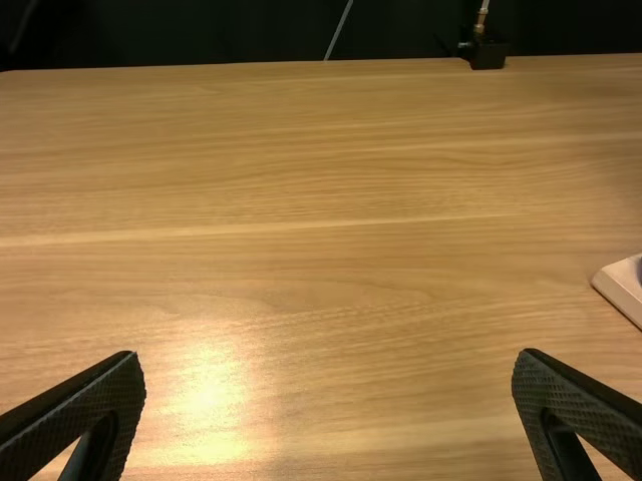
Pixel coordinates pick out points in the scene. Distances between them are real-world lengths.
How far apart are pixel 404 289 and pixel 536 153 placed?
23.3 centimetres

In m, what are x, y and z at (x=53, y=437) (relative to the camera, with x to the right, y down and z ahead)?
(-0.041, 0.030, 0.059)

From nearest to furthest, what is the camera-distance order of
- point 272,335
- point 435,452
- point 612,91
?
point 435,452 → point 272,335 → point 612,91

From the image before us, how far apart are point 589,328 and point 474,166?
180 mm

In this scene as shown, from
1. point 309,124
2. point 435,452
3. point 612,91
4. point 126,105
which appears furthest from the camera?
point 612,91

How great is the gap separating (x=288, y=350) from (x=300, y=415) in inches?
1.54

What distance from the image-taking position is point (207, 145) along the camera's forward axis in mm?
396

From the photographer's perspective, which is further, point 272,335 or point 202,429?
point 272,335

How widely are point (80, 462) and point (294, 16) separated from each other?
621 millimetres

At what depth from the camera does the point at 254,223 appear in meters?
0.311

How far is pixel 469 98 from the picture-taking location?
47.7 cm

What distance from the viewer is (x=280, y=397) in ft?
0.690

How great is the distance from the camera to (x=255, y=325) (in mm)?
243

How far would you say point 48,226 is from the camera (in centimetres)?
30.9

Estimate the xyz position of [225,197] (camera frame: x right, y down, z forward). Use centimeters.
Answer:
(-8.5, -3.5, 33.5)

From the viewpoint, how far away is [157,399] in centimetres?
20.9

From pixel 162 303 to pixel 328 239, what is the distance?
4.89 inches

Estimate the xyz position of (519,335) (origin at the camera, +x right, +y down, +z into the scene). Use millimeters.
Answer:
(119, 59, 238)

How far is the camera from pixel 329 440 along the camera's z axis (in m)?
0.195

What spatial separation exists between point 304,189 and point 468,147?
0.179m

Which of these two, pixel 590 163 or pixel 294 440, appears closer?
pixel 294 440

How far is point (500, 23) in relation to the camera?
22.67 inches
